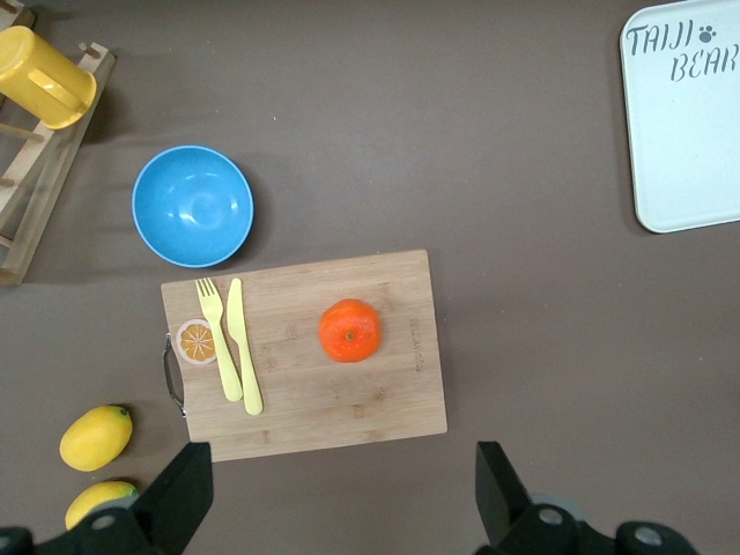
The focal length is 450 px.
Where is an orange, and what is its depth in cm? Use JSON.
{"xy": [350, 335], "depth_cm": 49.6}
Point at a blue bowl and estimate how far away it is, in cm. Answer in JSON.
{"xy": [191, 202], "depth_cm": 53.1}
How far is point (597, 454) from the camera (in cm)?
59.0
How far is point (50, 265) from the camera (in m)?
0.553
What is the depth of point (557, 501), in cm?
58.8
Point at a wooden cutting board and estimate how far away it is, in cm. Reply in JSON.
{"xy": [325, 404], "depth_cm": 56.4}
